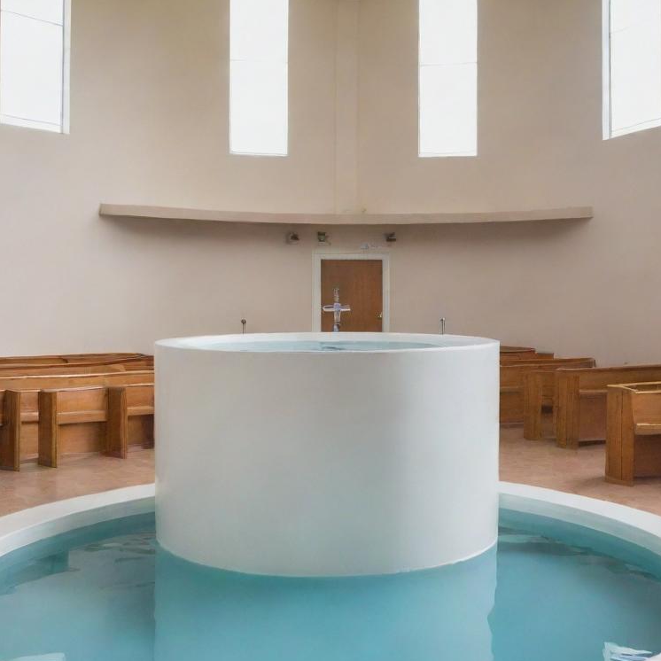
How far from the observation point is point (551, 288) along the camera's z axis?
10.3 meters

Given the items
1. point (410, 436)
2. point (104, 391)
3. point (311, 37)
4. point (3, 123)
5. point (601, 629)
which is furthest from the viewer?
point (311, 37)

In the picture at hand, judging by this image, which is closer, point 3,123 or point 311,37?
point 3,123

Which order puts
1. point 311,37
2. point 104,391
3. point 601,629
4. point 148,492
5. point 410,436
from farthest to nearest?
point 311,37
point 104,391
point 148,492
point 410,436
point 601,629

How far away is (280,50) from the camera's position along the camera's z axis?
10887mm

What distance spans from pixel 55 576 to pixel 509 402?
544cm

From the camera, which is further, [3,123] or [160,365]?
[3,123]

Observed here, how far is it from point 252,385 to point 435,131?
319 inches

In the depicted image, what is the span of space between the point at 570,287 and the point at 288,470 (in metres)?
7.25

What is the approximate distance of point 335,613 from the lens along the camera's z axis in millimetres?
3175

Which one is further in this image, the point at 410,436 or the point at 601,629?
the point at 410,436

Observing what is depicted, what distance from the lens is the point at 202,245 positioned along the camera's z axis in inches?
415

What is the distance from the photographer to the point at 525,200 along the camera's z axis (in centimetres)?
1044

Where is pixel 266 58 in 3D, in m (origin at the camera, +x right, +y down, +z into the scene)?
(-0.80, -3.39, 10.85)

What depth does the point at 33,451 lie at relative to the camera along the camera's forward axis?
6111mm

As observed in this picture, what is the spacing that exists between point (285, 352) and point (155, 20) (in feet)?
26.1

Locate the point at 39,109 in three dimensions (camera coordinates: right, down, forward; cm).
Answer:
(-323, -245, 963)

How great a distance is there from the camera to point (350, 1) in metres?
10.9

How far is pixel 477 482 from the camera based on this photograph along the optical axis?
3.88 metres

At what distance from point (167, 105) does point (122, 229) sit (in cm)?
161

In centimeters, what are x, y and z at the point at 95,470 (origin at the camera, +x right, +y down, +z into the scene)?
(-160, 95, 583)

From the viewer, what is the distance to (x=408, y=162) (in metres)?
10.9

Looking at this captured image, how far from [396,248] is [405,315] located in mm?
862
